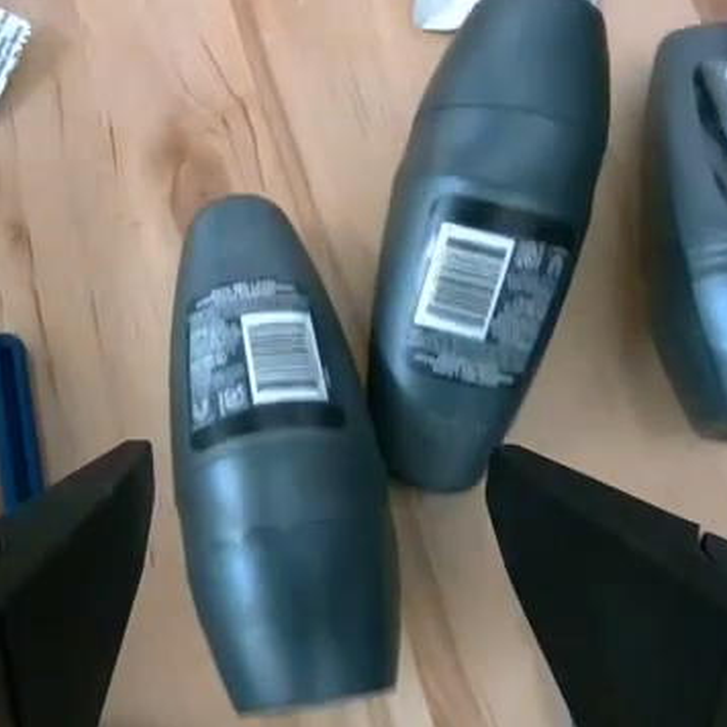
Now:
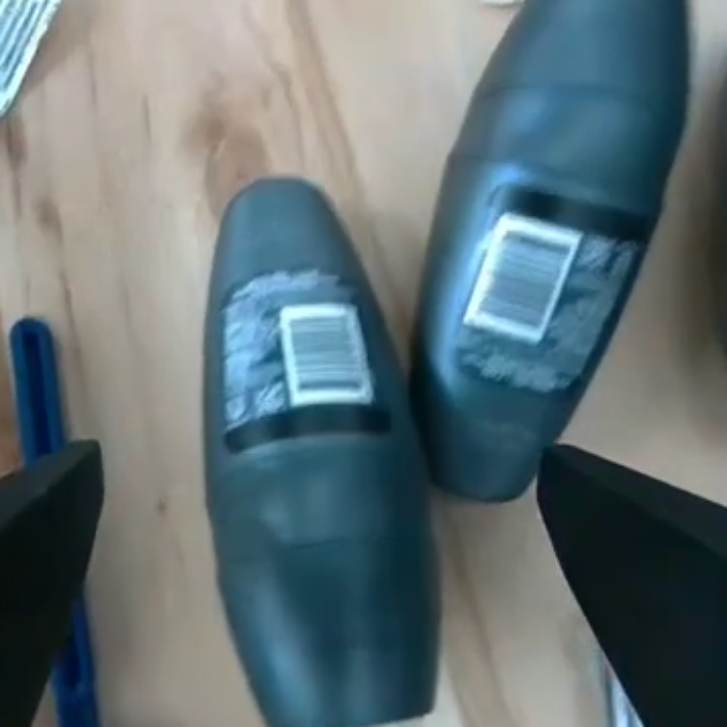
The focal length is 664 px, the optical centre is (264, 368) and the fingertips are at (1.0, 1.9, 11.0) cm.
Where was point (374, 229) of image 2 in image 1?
[328, 241]
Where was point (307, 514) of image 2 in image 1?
[270, 505]
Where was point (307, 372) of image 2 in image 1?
[267, 373]
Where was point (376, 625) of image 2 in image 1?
[340, 606]
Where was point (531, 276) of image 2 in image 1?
[473, 280]
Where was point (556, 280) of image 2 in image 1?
[495, 283]
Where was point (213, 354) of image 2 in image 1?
[179, 360]
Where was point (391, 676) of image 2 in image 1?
[354, 653]
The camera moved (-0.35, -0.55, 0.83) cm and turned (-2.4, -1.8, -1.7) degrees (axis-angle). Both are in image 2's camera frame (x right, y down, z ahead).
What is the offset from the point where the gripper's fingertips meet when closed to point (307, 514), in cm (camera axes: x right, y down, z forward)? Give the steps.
Match in image 1: (270, 505)
Lens distortion: small
Corrected for the turn = (270, 505) rotated by (2.4, 1.8, 1.7) degrees = (287, 477)
Shift in y = 477 - 514 = -37 px
Pixels from centre = 477 - 368 = 109 px
Depth = (focal length × move down - pixels from centre × move ahead) / shift = (664 × (-0.55) - 109 × 0.83) / (-37) = (-365.2 - 90.47) / (-37) = -455.67 / (-37) = 12.3 cm
Right of the camera = (x - centre x) × depth / focal length = (307 - 264) × 12.3 / 664 = 0.8 cm
Down from the camera = (y - centre y) × depth / focal length = (514 - 368) × 12.3 / 664 = 2.7 cm
From the fingertips = (right, down, depth) - fingertips = (0.8, 2.7, 12.3) - (1.0, 1.9, 11.0) = (-0.2, 0.8, 1.3) cm
If I closed now, would that point be between the fingertips? maybe
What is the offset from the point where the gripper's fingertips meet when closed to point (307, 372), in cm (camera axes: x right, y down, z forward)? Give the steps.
Match in image 1: (267, 373)
Lens distortion: small
Corrected for the turn = (267, 373) rotated by (2.4, 1.8, 1.7) degrees = (288, 346)
Shift in y = 346 - 372 = -26 px
Pixels from centre = 346 - 368 = -22 px
Depth = (focal length × move down - pixels from centre × move ahead) / shift = (664 × (-0.55) - (-22) × 0.83) / (-26) = (-365.2 - (-18.26)) / (-26) = -346.94 / (-26) = 13.3 cm
Right of the camera = (x - centre x) × depth / focal length = (307 - 264) × 13.3 / 664 = 0.9 cm
Down from the camera = (y - centre y) × depth / focal length = (372 - 368) × 13.3 / 664 = 0.1 cm
From the fingertips = (right, down, depth) - fingertips = (0.9, 0.1, 13.3) - (1.0, 1.9, 11.0) = (-0.1, -1.8, 2.3) cm
If I closed now, would that point be between the fingertips? no
